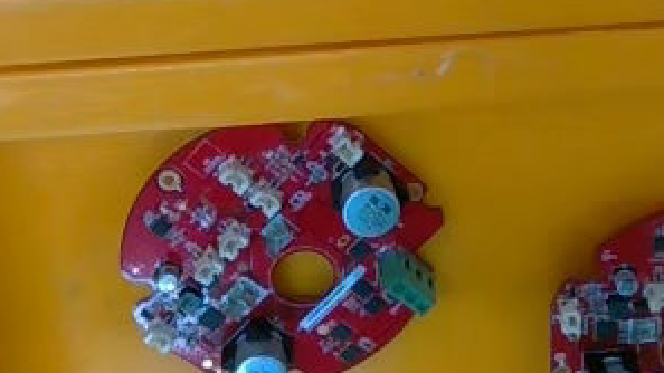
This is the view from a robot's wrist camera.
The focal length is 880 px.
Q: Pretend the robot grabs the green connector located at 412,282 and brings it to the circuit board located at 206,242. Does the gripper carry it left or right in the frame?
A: left
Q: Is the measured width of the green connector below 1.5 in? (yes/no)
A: yes
